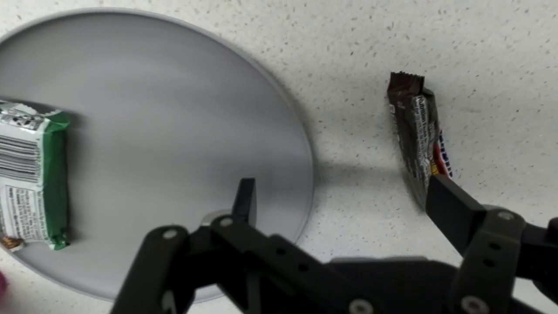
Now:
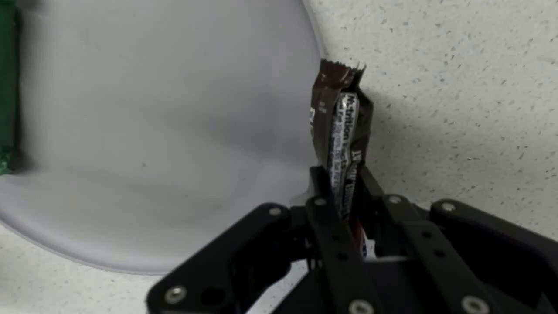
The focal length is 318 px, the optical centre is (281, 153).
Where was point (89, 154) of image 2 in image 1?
[128, 222]
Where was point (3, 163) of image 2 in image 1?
[62, 242]
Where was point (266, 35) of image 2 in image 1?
[259, 121]
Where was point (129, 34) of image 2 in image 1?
[153, 133]
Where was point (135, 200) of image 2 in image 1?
hidden
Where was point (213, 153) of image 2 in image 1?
[227, 207]
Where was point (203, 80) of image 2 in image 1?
[215, 157]
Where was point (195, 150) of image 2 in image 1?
[213, 207]
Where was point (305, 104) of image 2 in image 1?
[295, 164]
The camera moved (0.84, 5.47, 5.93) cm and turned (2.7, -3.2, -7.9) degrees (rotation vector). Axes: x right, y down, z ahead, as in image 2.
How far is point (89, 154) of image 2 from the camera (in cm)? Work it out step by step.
In image 1: (128, 222)
Lens distortion: small
With the camera's turn undone = (128, 222) rotated by (-2.7, 3.2, 7.9) degrees = (139, 216)
Disparity in y = 216 - 154 = 62 px
Pixels from centre = 216 - 153 = 63 px
Depth = (focal length * move down - pixels from centre * move ahead) / disparity = (318 * 5.47 - 63 * 5.93) / 62 = (1739.46 - 373.59) / 62 = 1365.87 / 62 = 22.0 cm
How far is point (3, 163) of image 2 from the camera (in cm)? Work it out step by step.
In image 1: (62, 242)
Lens distortion: small
With the camera's turn undone = (62, 242) rotated by (-2.7, 3.2, 7.9) degrees = (74, 226)
Disparity in x = 74 - 3 = 71 px
Pixels from centre = 74 - 281 = -207 px
Depth = (focal length * move right - pixels from centre * move ahead) / disparity = (318 * 0.84 - (-207) * 5.93) / 71 = (267.12 - (-1227.51)) / 71 = 1494.63 / 71 = 21.1 cm
